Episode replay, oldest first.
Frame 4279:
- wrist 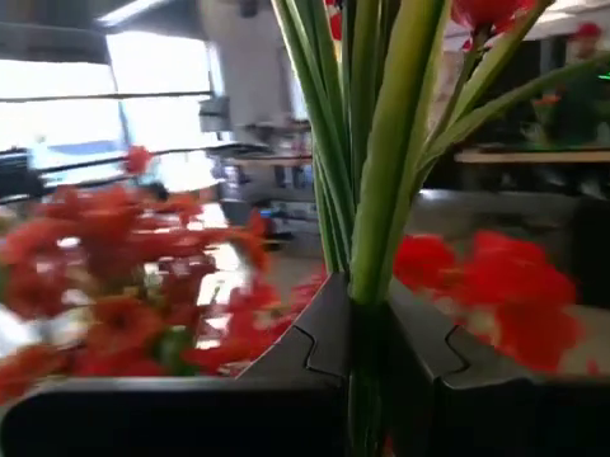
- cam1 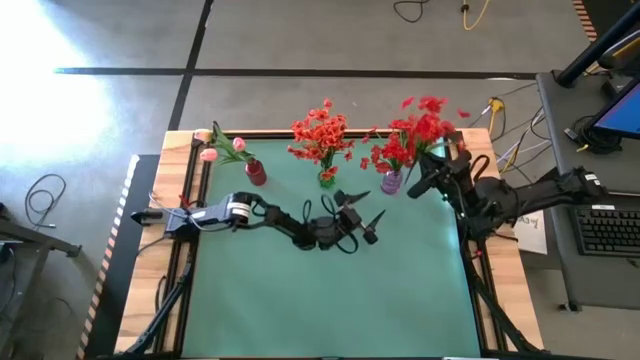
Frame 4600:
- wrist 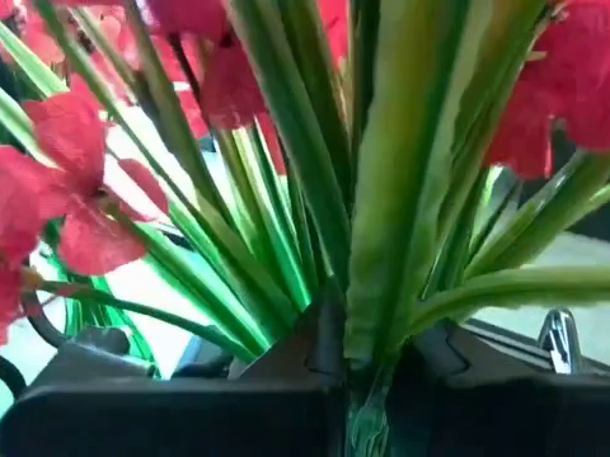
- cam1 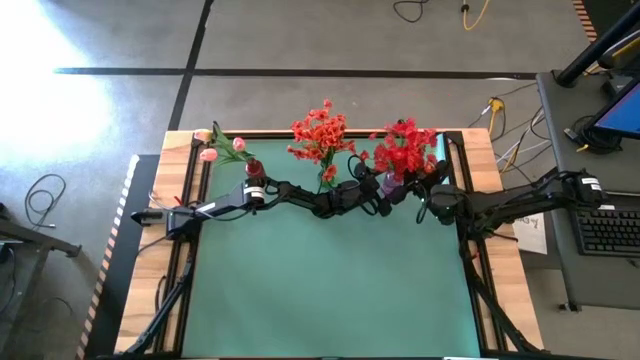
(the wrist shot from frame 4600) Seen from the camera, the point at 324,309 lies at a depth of eight centimetres.
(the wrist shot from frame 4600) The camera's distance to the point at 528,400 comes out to four centimetres.
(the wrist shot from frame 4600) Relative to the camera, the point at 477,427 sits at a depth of four centimetres.
